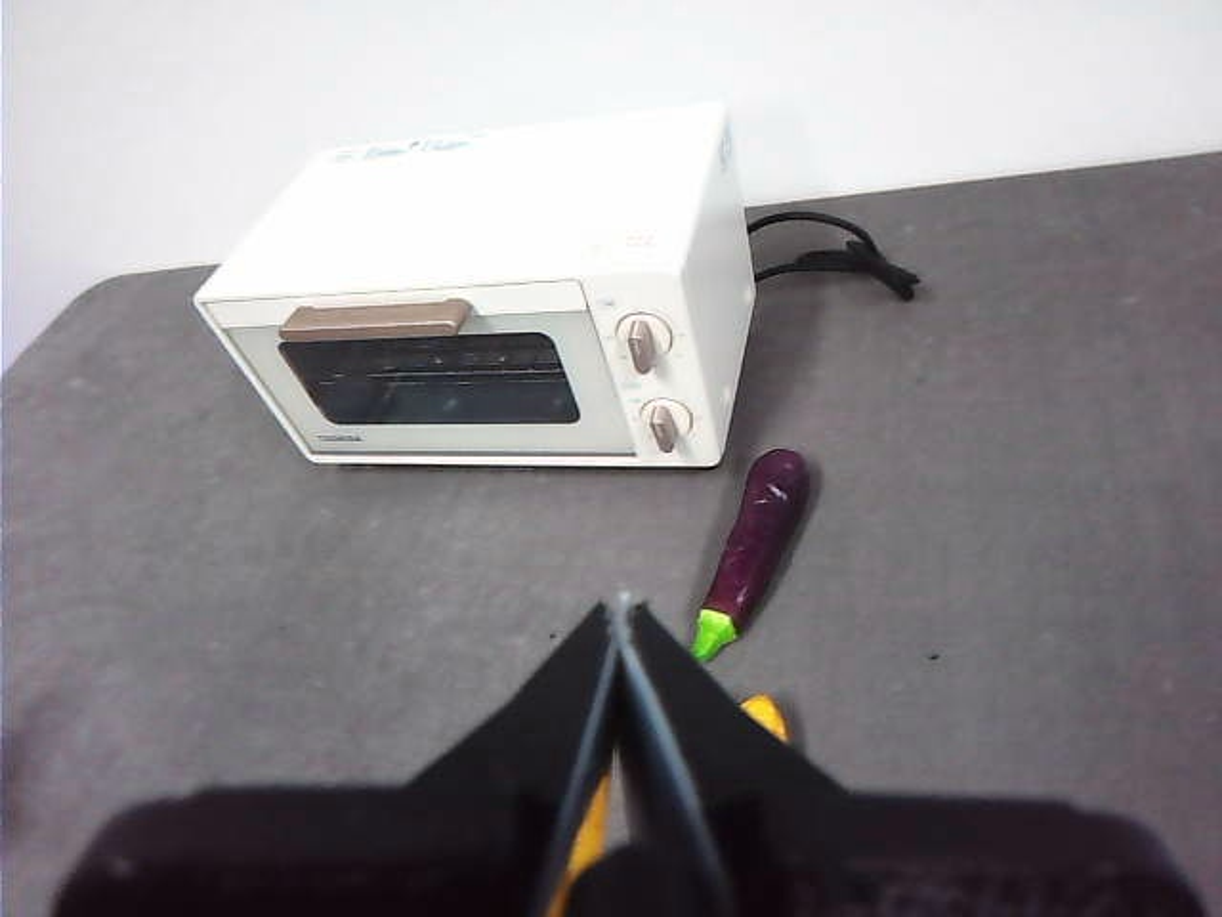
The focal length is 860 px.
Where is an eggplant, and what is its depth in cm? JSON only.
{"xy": [778, 478], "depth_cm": 59.2}
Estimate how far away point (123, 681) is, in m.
0.647
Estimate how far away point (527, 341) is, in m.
0.581
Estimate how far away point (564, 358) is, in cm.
58.4
